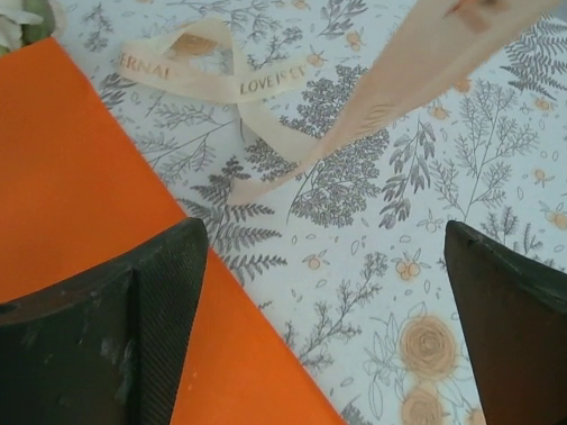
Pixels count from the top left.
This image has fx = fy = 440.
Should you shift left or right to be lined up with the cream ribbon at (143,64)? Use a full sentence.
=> The cream ribbon at (143,64) lies to the gripper's left.
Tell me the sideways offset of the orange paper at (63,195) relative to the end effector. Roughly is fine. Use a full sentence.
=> Measured sideways from the fingers, the position of the orange paper at (63,195) is 16 cm left.
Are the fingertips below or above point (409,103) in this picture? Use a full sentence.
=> The fingertips appear below point (409,103) in the picture.
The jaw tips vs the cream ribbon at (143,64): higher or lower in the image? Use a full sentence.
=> In the image, the jaw tips appear lower than the cream ribbon at (143,64).
